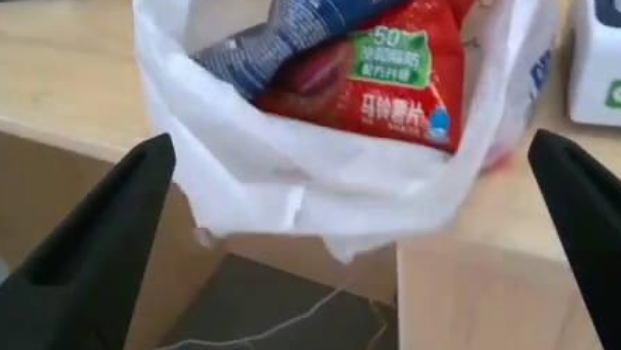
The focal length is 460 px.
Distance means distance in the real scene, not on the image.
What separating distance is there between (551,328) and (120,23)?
0.508m

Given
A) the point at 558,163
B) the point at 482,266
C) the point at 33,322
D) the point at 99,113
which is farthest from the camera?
the point at 99,113

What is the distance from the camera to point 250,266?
1.391 m

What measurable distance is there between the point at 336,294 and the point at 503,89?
43.13 inches

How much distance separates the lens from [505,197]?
0.251 meters

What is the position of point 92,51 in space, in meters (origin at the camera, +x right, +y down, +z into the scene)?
(-0.227, -0.128, 0.480)

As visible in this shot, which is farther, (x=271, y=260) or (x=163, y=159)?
(x=271, y=260)

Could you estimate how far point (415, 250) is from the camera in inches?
10.24

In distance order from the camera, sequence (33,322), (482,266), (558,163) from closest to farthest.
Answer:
(33,322) < (558,163) < (482,266)

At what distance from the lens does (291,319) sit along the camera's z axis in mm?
1253

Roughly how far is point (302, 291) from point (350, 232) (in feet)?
3.725

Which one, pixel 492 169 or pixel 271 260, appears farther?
pixel 271 260

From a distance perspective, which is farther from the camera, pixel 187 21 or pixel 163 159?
pixel 187 21

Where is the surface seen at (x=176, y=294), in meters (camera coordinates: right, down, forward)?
(-0.375, 0.334, 1.296)

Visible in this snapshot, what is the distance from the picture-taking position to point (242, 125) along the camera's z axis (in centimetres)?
23.5

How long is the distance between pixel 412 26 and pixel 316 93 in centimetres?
6.9

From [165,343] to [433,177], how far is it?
1.238 meters

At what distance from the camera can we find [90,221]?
9.4cm

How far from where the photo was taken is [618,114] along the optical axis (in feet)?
0.856

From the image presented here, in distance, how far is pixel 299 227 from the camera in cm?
21.5

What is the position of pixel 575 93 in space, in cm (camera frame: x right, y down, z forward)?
(15.4, -4.7, 26.5)

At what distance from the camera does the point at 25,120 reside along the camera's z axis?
405mm

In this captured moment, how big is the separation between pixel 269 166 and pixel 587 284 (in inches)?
6.35
